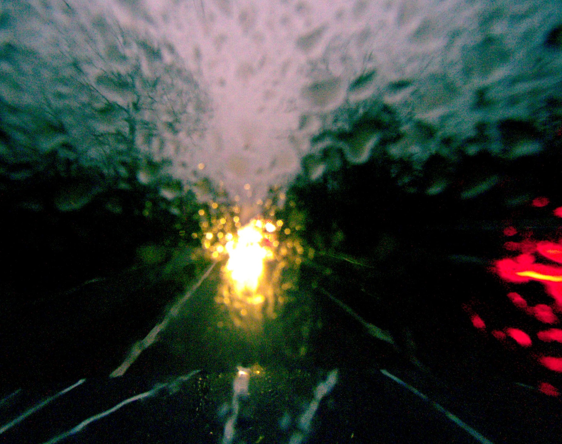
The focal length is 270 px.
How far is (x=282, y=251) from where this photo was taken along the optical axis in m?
21.3

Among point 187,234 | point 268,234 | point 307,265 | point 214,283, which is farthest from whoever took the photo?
point 268,234

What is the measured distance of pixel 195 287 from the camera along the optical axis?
7876 mm

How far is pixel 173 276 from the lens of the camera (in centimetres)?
1010

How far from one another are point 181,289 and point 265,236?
43515 mm

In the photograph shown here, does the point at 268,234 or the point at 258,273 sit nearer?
the point at 258,273

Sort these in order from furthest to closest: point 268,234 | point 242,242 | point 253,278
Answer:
point 268,234, point 242,242, point 253,278

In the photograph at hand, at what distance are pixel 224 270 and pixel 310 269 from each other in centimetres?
364

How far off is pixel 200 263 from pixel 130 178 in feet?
81.6

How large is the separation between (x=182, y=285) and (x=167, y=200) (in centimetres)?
4251

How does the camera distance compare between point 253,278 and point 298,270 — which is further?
point 298,270

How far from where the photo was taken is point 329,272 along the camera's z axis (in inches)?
415

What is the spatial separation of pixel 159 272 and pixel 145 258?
896 cm

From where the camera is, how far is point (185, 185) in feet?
146

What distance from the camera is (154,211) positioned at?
3896cm

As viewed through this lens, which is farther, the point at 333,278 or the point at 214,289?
the point at 333,278

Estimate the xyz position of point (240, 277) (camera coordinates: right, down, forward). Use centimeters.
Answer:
(-145, 199, 949)

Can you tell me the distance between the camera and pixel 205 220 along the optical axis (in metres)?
60.3

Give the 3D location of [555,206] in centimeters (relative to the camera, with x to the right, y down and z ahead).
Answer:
(1070, -59, 1224)

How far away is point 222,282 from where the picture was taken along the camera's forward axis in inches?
345

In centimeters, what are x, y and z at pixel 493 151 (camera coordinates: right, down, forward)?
(1248, -418, 1812)

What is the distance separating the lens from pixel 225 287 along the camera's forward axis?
7.83 m

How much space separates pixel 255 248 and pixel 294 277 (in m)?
15.3
